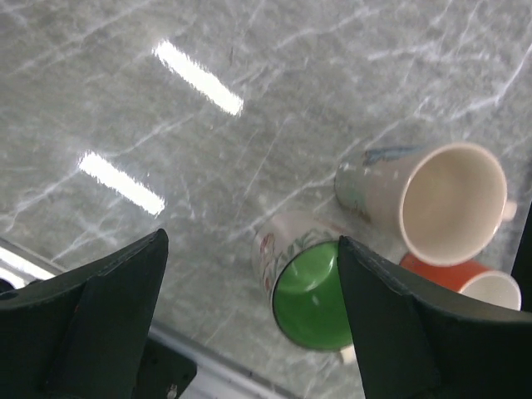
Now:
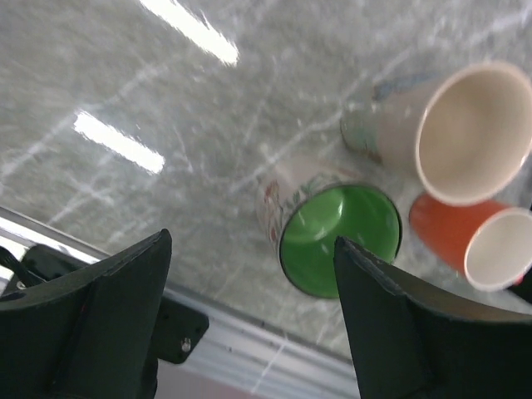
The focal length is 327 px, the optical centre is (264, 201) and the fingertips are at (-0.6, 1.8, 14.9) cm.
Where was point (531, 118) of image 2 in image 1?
[501, 191]
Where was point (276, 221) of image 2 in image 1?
[271, 271]
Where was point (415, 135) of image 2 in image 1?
[399, 200]
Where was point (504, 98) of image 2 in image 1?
[478, 172]
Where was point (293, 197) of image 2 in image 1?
[288, 249]
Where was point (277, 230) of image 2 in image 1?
[271, 280]
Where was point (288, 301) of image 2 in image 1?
[278, 352]
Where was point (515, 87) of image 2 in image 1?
[487, 163]
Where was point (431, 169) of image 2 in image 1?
[415, 231]
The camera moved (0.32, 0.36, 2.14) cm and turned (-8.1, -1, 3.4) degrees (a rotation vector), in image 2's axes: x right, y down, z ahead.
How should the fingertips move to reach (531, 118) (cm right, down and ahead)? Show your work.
Match in image 1: (501, 191)
Lens distortion: small
Without the rotation = (501, 191) rotated by (8.1, 1, -3.4) degrees = (512, 129)
Parallax in x = 512 - 531 = -19 px
Pixels from centre = 512 - 264 = 248 px
Depth = (focal length * move right - pixels from centre * move ahead) / parallax = (327 * 0.32 - 248 * 2.14) / (-19) = (104.64 - 530.72) / (-19) = -426.08 / (-19) = 22.4 cm
Right of the camera ≈ 18.6 cm
Down from the camera ≈ -5.8 cm
From the fingertips = (right, down, depth) - fingertips = (18.6, -5.8, 22.4) - (-0.6, 1.8, 14.9) = (19.2, -7.6, 7.5) cm
Between the fingers? no
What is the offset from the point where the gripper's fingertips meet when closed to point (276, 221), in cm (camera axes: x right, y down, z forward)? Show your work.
Match in image 1: (271, 271)
Lens distortion: small
Without the rotation = (271, 271) rotated by (8.1, 1, -3.4) degrees = (279, 223)
Parallax in x = 279 - 276 = 3 px, too small to triangulate
Depth by eye ≈ 25.1 cm
Right of the camera = (x - centre x) * depth / focal length = (276 - 264) * 25.1 / 327 = 0.9 cm
Down from the camera = (y - centre y) * depth / focal length = (221 - 201) * 25.1 / 327 = 1.5 cm
From the fingertips = (right, down, depth) - fingertips = (0.9, 1.5, 25.1) - (-0.6, 1.8, 14.9) = (1.5, -0.3, 10.2) cm
Between the fingers? no
